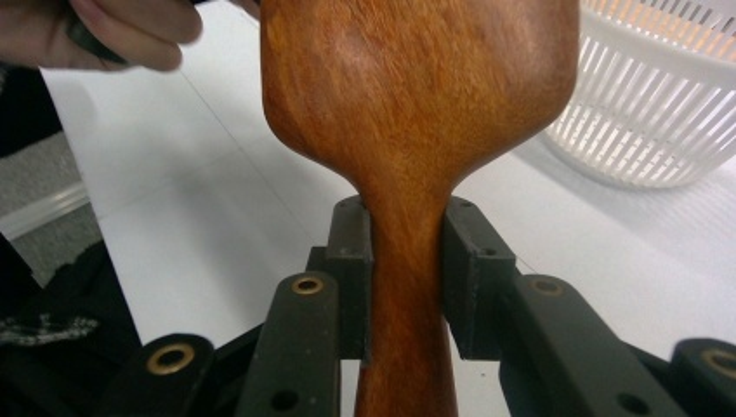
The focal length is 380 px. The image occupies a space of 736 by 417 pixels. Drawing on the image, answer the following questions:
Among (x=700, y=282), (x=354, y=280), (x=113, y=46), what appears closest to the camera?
(x=354, y=280)

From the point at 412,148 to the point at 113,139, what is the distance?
30.8 centimetres

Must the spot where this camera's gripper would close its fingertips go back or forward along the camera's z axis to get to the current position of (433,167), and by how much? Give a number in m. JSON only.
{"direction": "back", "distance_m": 0.029}

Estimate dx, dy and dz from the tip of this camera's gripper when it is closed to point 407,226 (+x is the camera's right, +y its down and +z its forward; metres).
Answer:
(0.000, -0.002, -0.028)

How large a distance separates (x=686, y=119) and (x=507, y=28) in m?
0.191

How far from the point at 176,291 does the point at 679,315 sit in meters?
0.283

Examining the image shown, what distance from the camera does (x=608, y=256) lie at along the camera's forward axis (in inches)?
8.91

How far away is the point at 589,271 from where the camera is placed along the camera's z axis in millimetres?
221

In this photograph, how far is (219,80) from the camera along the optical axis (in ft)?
1.131

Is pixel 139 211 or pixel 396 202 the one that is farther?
pixel 139 211

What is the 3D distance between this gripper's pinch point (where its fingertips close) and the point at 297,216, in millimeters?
150

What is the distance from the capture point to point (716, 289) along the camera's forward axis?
21.2 centimetres

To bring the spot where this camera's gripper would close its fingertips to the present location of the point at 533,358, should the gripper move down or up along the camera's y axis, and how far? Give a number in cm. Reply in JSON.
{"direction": "down", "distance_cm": 1.7}

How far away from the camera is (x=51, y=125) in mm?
1063

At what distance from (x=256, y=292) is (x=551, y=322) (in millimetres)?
187

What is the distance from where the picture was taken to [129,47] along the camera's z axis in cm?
15.3

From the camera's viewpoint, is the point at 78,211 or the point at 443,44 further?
the point at 78,211

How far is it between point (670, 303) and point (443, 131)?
209mm

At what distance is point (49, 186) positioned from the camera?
1.144 m

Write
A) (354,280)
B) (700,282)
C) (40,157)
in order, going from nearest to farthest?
1. (354,280)
2. (700,282)
3. (40,157)

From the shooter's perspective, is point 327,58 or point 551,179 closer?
point 327,58

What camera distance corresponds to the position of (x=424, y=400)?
0.080 m

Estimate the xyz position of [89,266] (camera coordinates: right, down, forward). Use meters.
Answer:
(-0.235, 0.050, 0.317)

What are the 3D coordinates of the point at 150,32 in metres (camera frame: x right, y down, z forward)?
(-0.089, -0.072, 0.153)

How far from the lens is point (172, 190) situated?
0.879ft

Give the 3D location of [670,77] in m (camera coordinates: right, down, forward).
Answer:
(0.157, -0.068, 0.194)

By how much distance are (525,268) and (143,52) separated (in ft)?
0.732
